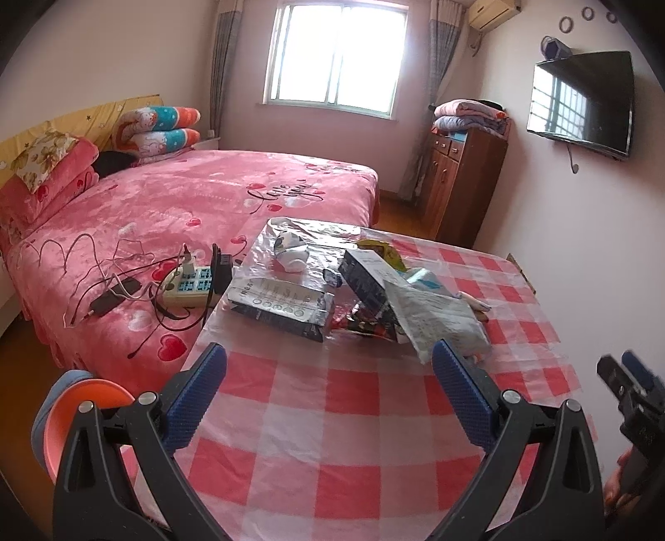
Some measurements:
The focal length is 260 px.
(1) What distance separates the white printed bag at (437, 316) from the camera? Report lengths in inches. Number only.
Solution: 9.2
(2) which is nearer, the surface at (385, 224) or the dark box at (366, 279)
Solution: dark box at (366, 279)
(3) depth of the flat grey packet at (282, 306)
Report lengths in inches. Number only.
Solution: 12.1
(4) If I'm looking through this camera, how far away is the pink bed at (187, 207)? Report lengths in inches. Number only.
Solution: 31.6
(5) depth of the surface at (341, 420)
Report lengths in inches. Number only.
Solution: 8.7
